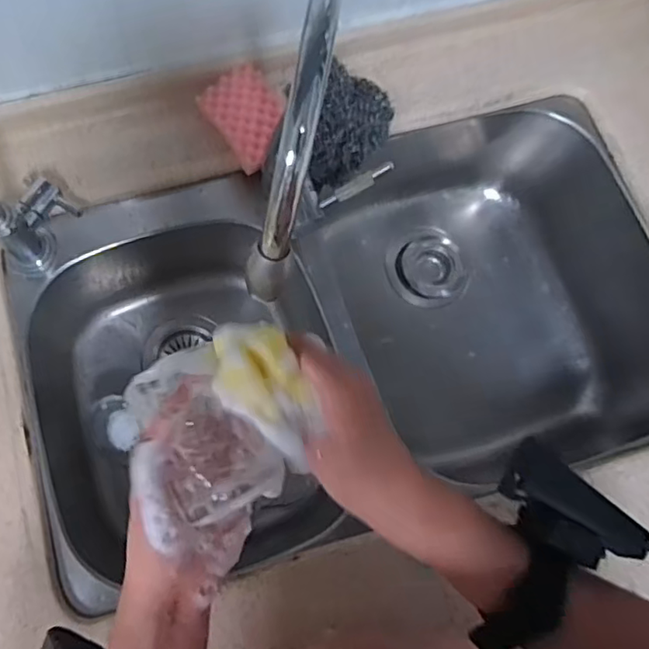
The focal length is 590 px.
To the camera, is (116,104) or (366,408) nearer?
(366,408)

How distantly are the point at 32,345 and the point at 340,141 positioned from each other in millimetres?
375

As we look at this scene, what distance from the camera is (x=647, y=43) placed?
2.461ft

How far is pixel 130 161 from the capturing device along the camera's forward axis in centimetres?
59.7

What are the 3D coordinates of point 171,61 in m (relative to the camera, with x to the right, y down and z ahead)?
(-0.161, -0.277, 0.582)

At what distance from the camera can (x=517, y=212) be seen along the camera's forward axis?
0.852 meters

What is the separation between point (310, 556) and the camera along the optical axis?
1.788 feet

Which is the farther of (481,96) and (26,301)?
(481,96)

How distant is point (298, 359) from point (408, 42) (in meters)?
0.471

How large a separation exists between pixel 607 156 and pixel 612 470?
13.49 inches

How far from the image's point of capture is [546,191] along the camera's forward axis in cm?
80.7

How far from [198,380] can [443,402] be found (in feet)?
1.605

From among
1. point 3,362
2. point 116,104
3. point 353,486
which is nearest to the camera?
point 353,486

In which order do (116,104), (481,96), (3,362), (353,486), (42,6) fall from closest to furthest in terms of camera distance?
(353,486), (42,6), (3,362), (116,104), (481,96)

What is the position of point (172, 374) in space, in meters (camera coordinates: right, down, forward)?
(-0.091, 0.029, 0.343)

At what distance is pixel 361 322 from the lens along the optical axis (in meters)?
0.780

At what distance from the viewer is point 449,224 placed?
2.782 ft

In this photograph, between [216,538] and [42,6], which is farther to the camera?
[42,6]

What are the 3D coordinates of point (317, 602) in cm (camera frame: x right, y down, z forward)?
(-1.1, 23.7, 53.3)

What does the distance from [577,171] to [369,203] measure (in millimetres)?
249

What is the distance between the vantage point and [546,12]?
2.380 feet

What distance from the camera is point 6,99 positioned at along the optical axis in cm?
53.8

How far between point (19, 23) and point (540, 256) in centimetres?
69.3
